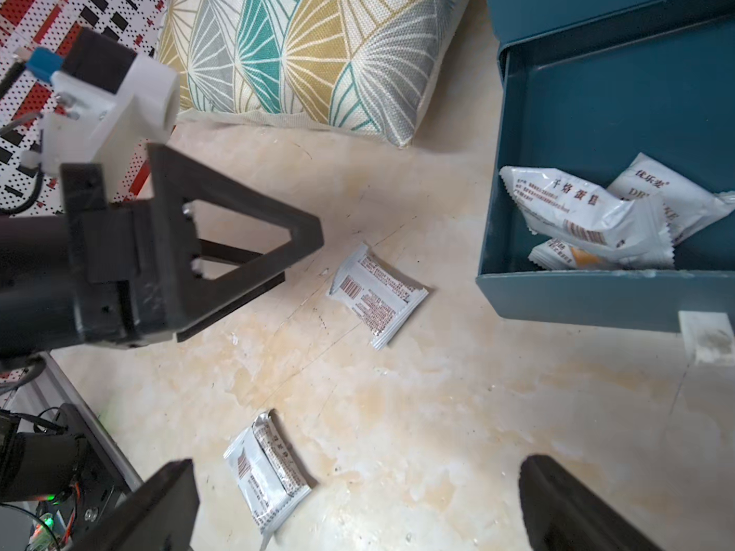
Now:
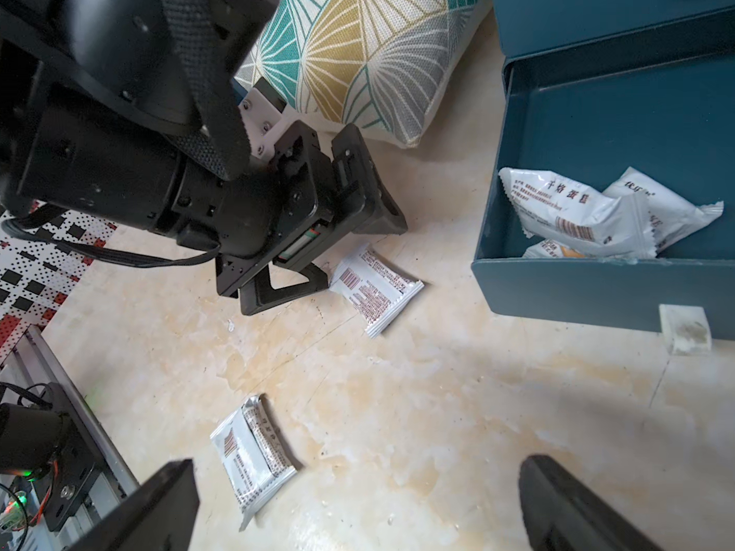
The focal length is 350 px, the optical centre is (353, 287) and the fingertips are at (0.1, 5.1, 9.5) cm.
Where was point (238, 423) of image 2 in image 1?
[250, 442]
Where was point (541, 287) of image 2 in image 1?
[553, 298]
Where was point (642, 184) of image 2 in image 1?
[654, 173]
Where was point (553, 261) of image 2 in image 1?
[565, 275]
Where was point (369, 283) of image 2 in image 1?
[371, 292]
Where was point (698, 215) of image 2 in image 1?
[718, 205]
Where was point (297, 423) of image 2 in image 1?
[309, 439]
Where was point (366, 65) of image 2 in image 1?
[350, 63]
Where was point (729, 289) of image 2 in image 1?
out of view
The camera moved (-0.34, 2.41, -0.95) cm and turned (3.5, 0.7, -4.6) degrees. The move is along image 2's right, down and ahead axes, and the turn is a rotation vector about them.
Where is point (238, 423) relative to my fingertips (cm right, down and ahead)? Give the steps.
Same point in image 1: (250, 442)
Lens distortion: small
Without the rotation = (250, 442) rotated by (-3.5, -0.7, 4.6) degrees = (229, 460)
Shift in y = 460 − 423 = 37 px
Pixels from centre = 460 − 287 = 173 px
Depth = (focal length × move down − pixels from centre × move ahead) / shift = (350 × 2.41 − 173 × (-0.95)) / 37 = (843.5 − (-164.35)) / 37 = 1007.85 / 37 = 27.2 cm
Right of the camera ≈ -9.0 cm
Down from the camera ≈ 9.9 cm
Offset = (right, down, depth) − fingertips = (-9.0, 9.9, 27.2) − (0.1, 5.1, 9.5) = (-9.1, 4.8, 17.7) cm
Between the fingers? no
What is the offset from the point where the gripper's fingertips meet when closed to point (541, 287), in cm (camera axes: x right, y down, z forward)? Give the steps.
Same point in image 1: (553, 298)
Lens distortion: small
Without the rotation = (553, 298) rotated by (-3.5, -0.7, 4.6) degrees = (546, 335)
Shift in y = 335 − 287 = 48 px
Pixels from centre = 335 − 287 = 48 px
Depth = (focal length × move down − pixels from centre × move ahead) / shift = (350 × 2.41 − 48 × (-0.95)) / 48 = (843.5 − (-45.6)) / 48 = 889.1 / 48 = 18.5 cm
Right of the camera = (x − centre x) × depth / focal length = (541 − 353) × 18.5 / 350 = 9.9 cm
Down from the camera = (y − centre y) × depth / focal length = (287 − 287) × 18.5 / 350 = 0.0 cm
Offset = (right, down, depth) − fingertips = (9.9, 0.0, 18.5) − (0.1, 5.1, 9.5) = (9.8, -5.1, 9.0) cm
Between the fingers? no
